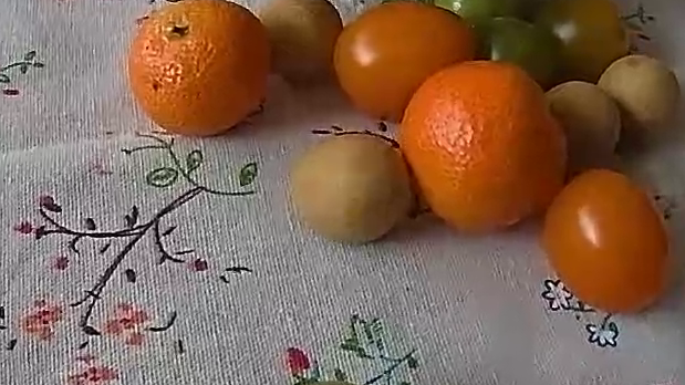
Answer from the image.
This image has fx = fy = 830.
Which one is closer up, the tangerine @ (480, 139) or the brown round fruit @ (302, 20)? The tangerine.
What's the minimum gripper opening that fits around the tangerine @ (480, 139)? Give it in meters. Approx. 0.035 m.
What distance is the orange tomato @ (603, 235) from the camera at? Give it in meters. Approx. 0.184 m.
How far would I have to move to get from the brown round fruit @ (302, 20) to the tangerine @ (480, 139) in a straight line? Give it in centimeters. Approx. 6.6 cm.
